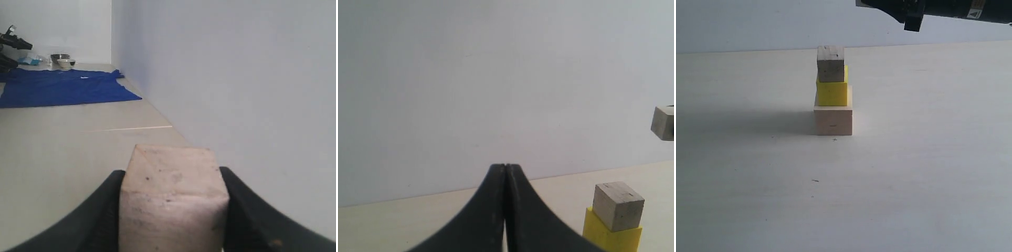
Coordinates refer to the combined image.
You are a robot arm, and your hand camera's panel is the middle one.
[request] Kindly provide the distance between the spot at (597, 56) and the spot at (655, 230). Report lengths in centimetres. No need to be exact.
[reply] 44
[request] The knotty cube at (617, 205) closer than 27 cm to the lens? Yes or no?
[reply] no
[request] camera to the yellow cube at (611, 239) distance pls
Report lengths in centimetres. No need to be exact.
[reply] 38
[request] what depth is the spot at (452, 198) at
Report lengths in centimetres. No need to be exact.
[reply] 67
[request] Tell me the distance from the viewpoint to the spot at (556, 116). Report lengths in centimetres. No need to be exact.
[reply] 72
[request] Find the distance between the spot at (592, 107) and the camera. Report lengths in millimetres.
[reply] 745
